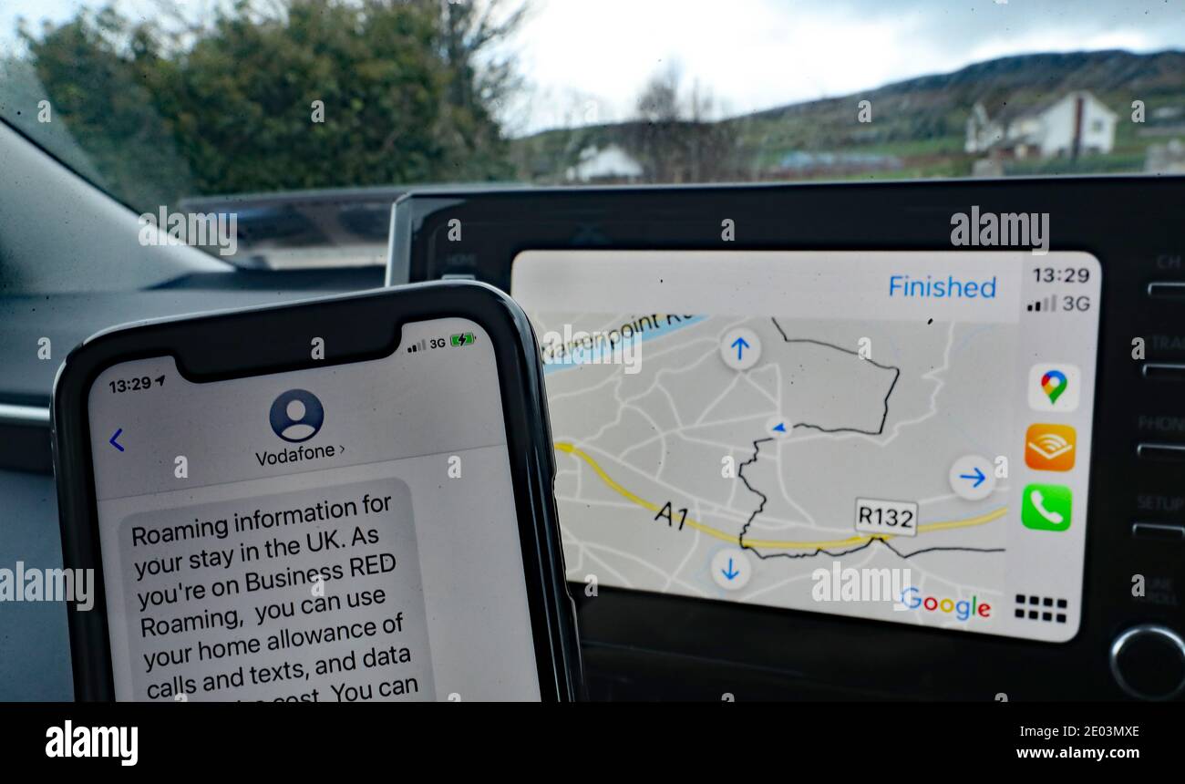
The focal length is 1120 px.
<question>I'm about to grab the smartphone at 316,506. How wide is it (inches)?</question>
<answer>About 3.1in.</answer>
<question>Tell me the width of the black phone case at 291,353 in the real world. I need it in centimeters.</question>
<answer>The black phone case at 291,353: about 7.9cm.</answer>
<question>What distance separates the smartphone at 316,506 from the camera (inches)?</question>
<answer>That's 7.0in.</answer>
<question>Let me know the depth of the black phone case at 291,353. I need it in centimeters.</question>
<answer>Maybe 17.8cm.</answer>
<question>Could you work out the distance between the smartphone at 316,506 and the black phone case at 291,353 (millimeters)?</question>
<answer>Approximately 25mm.</answer>
